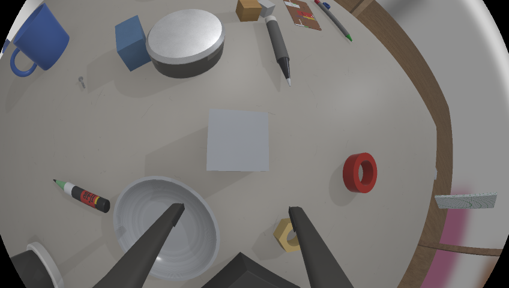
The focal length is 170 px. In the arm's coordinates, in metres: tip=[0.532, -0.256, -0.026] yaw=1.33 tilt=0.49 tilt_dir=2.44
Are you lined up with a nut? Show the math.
Nut: pixel (283, 234)
Going straight down, the gripper lands at: (226, 193)
Gap right in the picture ≈ 0.051 m
Gap up in the picture ≈ -0.039 m
Picture right, in the arm's axes = (cos(yaw), sin(yaw)) = (cos(1.33), sin(1.33)) = (0.238, 0.971)
Picture up, in the arm's axes = (-sin(yaw), cos(yaw)) = (-0.971, 0.238)
Move = gap right × picture right + gap up × picture up = 0.051 × (0.238, 0.971) + (-0.039) × (-0.971, 0.238) = (0.050, 0.040) m
Goal = tip + move = (0.532, -0.256) + (0.050, 0.040) = (0.582, -0.216) m
Distance to move = √(0.050² + 0.040²) = 0.064 m
Lined up (within 0.02 m)? 0.064 ≥ 0.02, so no
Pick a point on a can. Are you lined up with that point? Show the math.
Can: pixel (186, 43)
Going straight down, the gripper lands at: (226, 193)
Gap right in the picture ≈ -0.048 m
Gap up in the picture ≈ 0.136 m
Picture right, in the arm's axes = (cos(yaw), sin(yaw)) = (cos(1.33), sin(1.33)) = (0.238, 0.971)
Picture up, in the arm's axes = (-sin(yaw), cos(yaw)) = (-0.971, 0.238)
Move = gap right × picture right + gap up × picture up = -0.048 × (0.238, 0.971) + 0.136 × (-0.971, 0.238) = (-0.143, -0.014) m
Goal = tip + move = (0.532, -0.256) + (-0.143, -0.014) = (0.389, -0.270) m
Distance to move = √((-0.143)² + (-0.014)²) = 0.144 m
Lined up (within 0.02 m)? 0.144 ≥ 0.02, so no
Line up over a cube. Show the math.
Cube: pixel (237, 141)
Going straight down, the gripper lands at: (226, 193)
Gap right in the picture ≈ 0.005 m
Gap up in the picture ≈ 0.042 m
Picture right, in the arm's axes = (cos(yaw), sin(yaw)) = (cos(1.33), sin(1.33)) = (0.238, 0.971)
Picture up, in the arm's axes = (-sin(yaw), cos(yaw)) = (-0.971, 0.238)
Move = gap right × picture right + gap up × picture up = 0.005 × (0.238, 0.971) + 0.042 × (-0.971, 0.238) = (-0.040, 0.015) m
Goal = tip + move = (0.532, -0.256) + (-0.040, 0.015) = (0.492, -0.241) m
Distance to move = √((-0.040)² + 0.015²) = 0.043 m
Lined up before moving (within 0.02 m)? 0.043 ≥ 0.02, so no
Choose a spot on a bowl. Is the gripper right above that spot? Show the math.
Bowl: pixel (183, 240)
Going straight down, the gripper lands at: (226, 193)
Gap right in the picture ≈ -0.042 m
Gap up in the picture ≈ -0.047 m
Picture right, in the arm's axes = (cos(yaw), sin(yaw)) = (cos(1.33), sin(1.33)) = (0.238, 0.971)
Picture up, in the arm's axes = (-sin(yaw), cos(yaw)) = (-0.971, 0.238)
Move = gap right × picture right + gap up × picture up = -0.042 × (0.238, 0.971) + (-0.047) × (-0.971, 0.238) = (0.036, -0.052) m
Goal = tip + move = (0.532, -0.256) + (0.036, -0.052) = (0.568, -0.308) m
Distance to move = √(0.036² + (-0.052)²) = 0.063 m
Lined up (within 0.02 m)? 0.063 ≥ 0.02, so no
